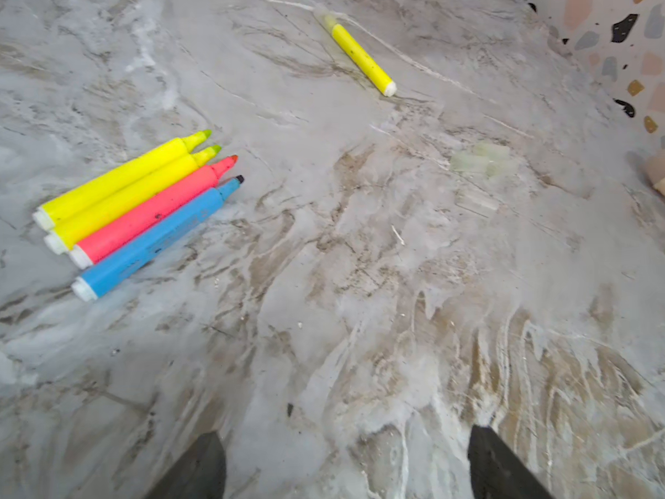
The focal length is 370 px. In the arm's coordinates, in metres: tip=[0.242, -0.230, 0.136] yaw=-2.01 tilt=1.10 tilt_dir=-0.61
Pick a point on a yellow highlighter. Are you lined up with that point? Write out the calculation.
Yellow highlighter: at (63, 207)
Going straight down, the gripper lands at: (268, 491)
Error right in the image ~ -0.136 m
Error up in the image ~ 0.129 m
Image right, in the arm's axes = (cos(yaw), sin(yaw)) = (cos(-2.01), sin(-2.01)) = (-0.425, -0.905)
Image up, in the arm's axes = (-sin(yaw), cos(yaw)) = (0.905, -0.425)
Move = error right * image right + error up * image up = -0.136 * (-0.425, -0.905) + 0.129 * (0.905, -0.425) = (0.175, 0.068) m
Goal = tip + move = (0.242, -0.230) + (0.175, 0.068) = (0.417, -0.162) m
Distance to move = sqrt(0.175**2 + 0.068**2) = 0.188 m
Lined up (within 0.02 m)? 0.188 >= 0.02, so no
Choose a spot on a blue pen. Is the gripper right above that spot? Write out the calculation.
Blue pen: at (130, 258)
Going straight down, the gripper lands at: (268, 491)
Error right in the image ~ -0.094 m
Error up in the image ~ 0.106 m
Image right, in the arm's axes = (cos(yaw), sin(yaw)) = (cos(-2.01), sin(-2.01)) = (-0.425, -0.905)
Image up, in the arm's axes = (-sin(yaw), cos(yaw)) = (0.905, -0.425)
Move = error right * image right + error up * image up = -0.094 * (-0.425, -0.905) + 0.106 * (0.905, -0.425) = (0.136, 0.040) m
Goal = tip + move = (0.242, -0.230) + (0.136, 0.040) = (0.378, -0.190) m
Distance to move = sqrt(0.136**2 + 0.040**2) = 0.142 m
Lined up (within 0.02 m)? 0.142 >= 0.02, so no
